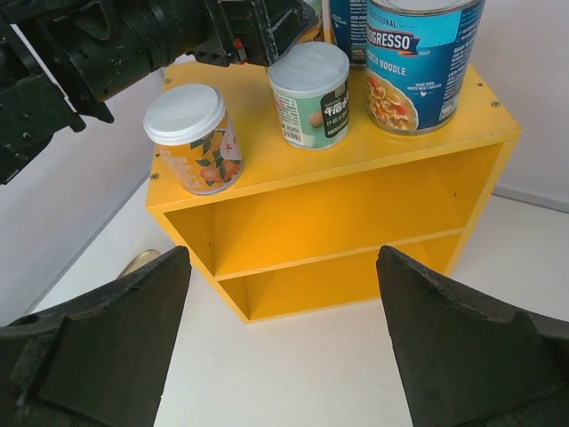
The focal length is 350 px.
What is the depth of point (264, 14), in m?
0.26
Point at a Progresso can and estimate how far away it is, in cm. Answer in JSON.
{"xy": [420, 39], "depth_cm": 24.4}
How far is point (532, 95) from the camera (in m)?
0.52
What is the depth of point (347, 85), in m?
0.29
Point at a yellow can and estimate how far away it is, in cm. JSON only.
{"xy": [187, 120], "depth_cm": 26.4}
